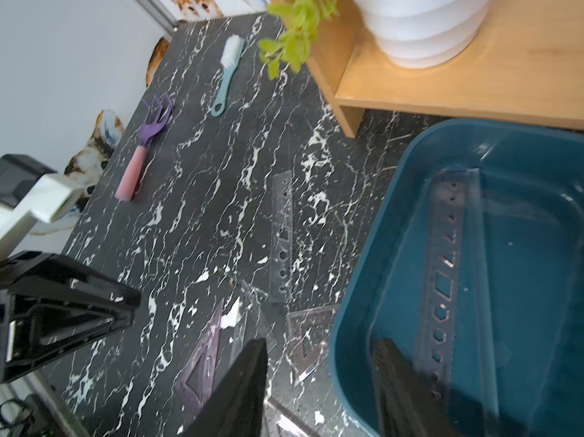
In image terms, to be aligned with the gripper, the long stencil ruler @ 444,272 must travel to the left.
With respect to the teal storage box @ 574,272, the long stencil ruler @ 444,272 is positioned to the left in the frame.
